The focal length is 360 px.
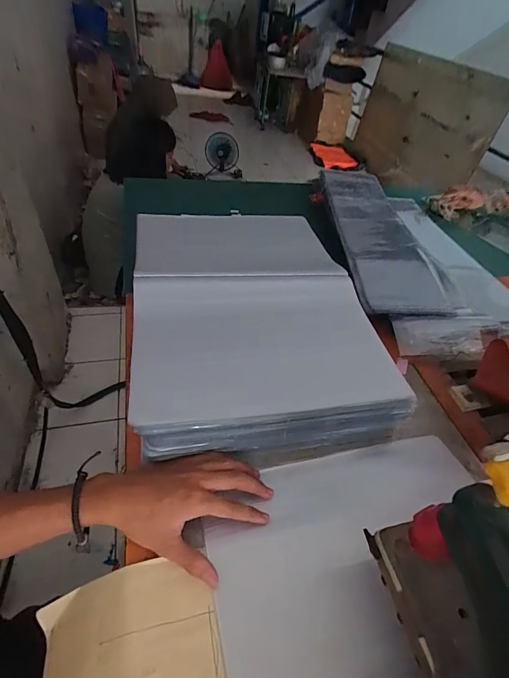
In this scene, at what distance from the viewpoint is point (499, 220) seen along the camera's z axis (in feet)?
3.458

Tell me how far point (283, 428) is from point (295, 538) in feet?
0.373

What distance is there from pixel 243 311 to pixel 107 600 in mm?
350

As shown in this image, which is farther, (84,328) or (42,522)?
(84,328)

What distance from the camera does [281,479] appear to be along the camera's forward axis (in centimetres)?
41.9

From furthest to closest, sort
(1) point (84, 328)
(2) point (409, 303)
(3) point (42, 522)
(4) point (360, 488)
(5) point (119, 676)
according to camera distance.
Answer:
(1) point (84, 328), (2) point (409, 303), (4) point (360, 488), (3) point (42, 522), (5) point (119, 676)

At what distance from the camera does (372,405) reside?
426mm

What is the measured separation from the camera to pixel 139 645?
1.001 ft

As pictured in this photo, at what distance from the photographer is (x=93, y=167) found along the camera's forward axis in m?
2.084

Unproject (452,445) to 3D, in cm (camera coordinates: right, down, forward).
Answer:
(26.3, 14.2, 47.8)

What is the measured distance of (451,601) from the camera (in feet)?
0.953

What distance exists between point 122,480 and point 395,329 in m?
0.462

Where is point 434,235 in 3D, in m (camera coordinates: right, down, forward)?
(0.466, -0.268, 0.928)

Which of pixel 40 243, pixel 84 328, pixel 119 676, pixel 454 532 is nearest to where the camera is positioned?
pixel 454 532

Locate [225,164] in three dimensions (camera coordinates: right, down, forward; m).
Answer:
(-0.204, -1.233, 2.533)

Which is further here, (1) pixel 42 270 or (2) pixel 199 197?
(1) pixel 42 270

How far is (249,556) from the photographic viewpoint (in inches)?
14.27

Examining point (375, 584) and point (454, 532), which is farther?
point (375, 584)

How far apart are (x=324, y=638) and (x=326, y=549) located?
0.074m

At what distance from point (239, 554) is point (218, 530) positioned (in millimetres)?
31

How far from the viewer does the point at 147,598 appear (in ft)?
1.071

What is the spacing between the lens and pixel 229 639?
12.36 inches

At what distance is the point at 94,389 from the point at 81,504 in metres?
1.121
